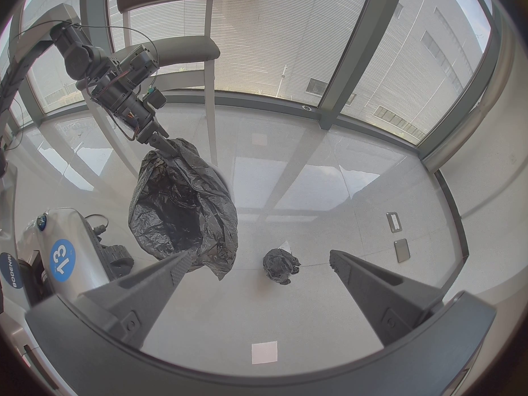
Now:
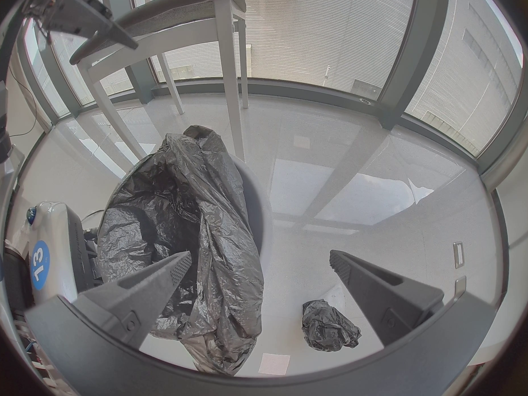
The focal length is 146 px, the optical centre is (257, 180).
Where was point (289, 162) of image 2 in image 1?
[245, 162]
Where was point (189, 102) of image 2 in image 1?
[157, 113]
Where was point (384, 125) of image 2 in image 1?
[323, 126]
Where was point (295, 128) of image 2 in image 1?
[248, 134]
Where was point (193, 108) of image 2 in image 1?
[161, 117]
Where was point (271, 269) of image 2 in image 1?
[239, 238]
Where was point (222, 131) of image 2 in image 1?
[190, 140]
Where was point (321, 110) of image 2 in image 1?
[270, 117]
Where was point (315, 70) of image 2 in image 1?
[265, 83]
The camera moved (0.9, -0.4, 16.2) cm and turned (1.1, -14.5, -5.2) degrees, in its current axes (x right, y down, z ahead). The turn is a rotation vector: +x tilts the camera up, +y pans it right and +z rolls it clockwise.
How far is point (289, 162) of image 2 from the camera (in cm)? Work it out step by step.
Same point in image 1: (245, 162)
Lens distortion: small
With the camera's turn undone = (245, 162) rotated by (-1.1, 14.5, 5.2) degrees = (284, 165)
Parallax in x = 284 − 289 = -5 px, too small to triangulate
Depth by eye ≈ 47.8 cm
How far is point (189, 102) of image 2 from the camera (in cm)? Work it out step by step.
Same point in image 1: (157, 113)
Lens distortion: too large to triangulate
Depth by eye ≈ 72.1 cm
